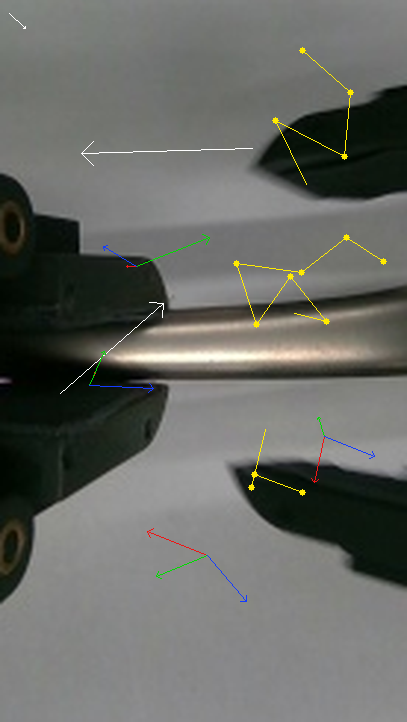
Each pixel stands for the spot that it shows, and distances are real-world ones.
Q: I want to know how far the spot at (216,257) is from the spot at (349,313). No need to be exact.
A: roughly 0.07 m
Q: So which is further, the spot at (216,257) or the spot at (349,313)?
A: the spot at (216,257)
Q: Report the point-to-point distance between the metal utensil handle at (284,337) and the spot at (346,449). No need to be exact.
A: roughly 0.09 m
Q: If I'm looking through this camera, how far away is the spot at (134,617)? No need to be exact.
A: roughly 0.16 m
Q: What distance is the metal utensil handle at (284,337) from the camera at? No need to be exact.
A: roughly 0.10 m
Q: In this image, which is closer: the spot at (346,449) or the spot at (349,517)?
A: the spot at (349,517)
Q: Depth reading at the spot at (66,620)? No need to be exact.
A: roughly 0.16 m
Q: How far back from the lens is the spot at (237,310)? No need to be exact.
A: roughly 0.10 m
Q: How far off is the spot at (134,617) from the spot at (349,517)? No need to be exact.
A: roughly 0.09 m
